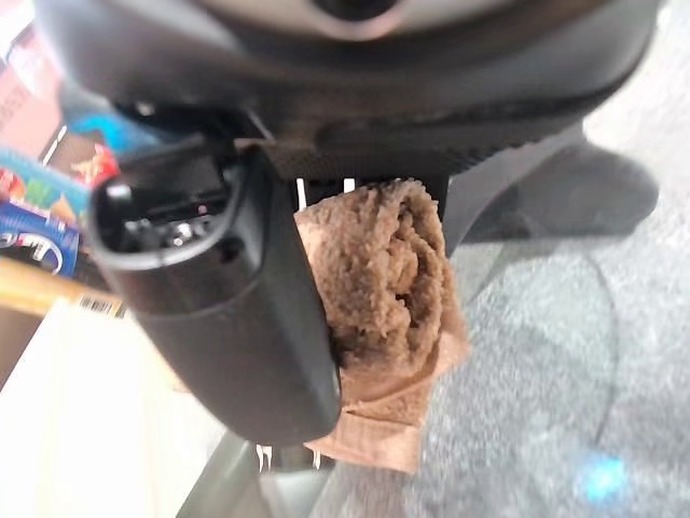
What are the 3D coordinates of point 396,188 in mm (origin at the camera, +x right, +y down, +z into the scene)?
(13, -20, 82)

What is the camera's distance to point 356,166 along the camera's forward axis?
7.4 centimetres

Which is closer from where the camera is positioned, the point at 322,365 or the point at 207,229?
the point at 207,229

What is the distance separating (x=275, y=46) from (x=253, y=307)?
1.64 inches

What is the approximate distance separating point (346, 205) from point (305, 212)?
0.01 metres

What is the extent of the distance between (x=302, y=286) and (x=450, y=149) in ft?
0.14

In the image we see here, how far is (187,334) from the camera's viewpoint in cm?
6.3

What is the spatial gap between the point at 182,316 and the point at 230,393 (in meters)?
0.03

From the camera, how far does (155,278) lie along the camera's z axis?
53 mm

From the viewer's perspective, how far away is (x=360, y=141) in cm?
6.0

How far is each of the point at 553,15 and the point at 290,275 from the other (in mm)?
58

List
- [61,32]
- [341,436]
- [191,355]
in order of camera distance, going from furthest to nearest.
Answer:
[341,436]
[191,355]
[61,32]

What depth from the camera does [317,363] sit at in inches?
3.10

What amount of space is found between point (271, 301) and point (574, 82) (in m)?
0.06

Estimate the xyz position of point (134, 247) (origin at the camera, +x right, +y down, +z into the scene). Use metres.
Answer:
(-0.037, -0.004, 0.058)

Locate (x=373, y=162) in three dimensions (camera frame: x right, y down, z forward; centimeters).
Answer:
(0.7, -2.4, 7.3)

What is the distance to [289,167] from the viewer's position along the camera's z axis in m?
0.07

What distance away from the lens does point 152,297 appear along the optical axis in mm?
57

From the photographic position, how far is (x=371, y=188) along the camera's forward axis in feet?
0.27

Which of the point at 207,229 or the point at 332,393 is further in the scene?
the point at 332,393

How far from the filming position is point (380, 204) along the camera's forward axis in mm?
82

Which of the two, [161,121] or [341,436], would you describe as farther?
[341,436]

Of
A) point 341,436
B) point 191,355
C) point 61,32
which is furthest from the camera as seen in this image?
point 341,436
